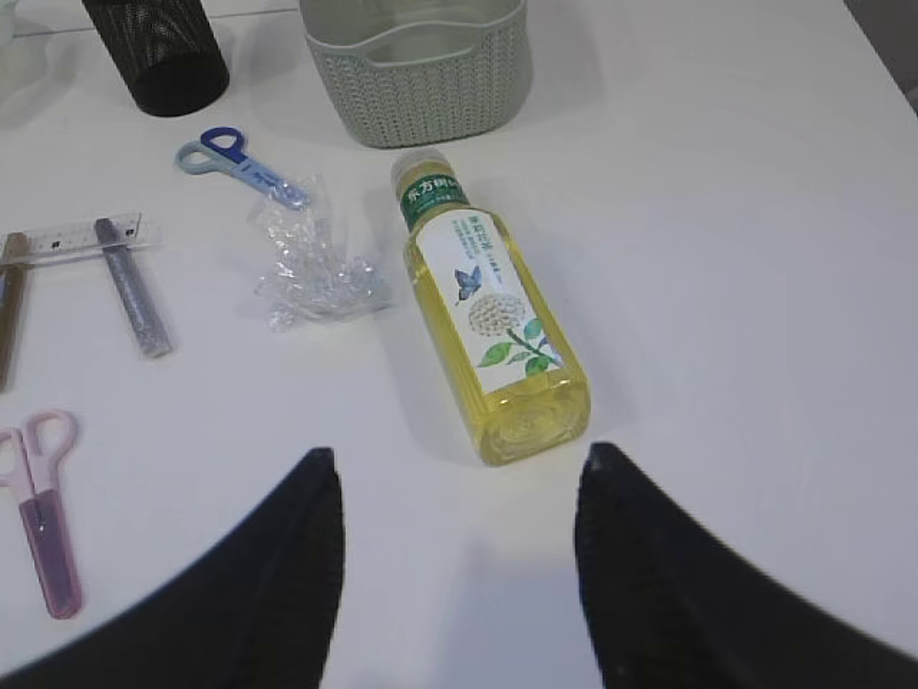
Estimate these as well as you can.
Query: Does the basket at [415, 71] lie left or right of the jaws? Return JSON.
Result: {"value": "left"}
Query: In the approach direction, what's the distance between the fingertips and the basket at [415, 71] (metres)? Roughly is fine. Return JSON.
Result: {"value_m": 0.38}
